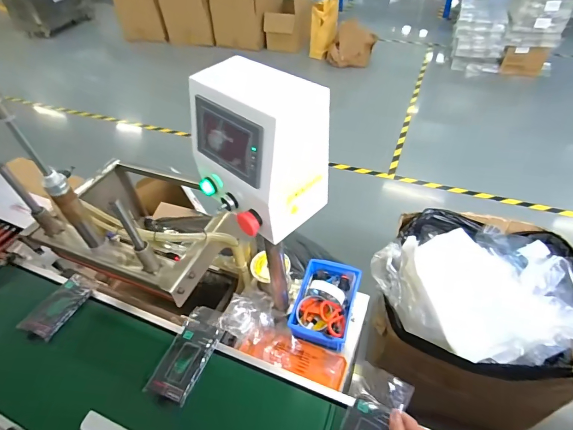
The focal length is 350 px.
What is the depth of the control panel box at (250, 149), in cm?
52.4
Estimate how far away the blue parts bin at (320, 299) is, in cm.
86.7
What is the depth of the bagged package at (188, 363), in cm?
73.9
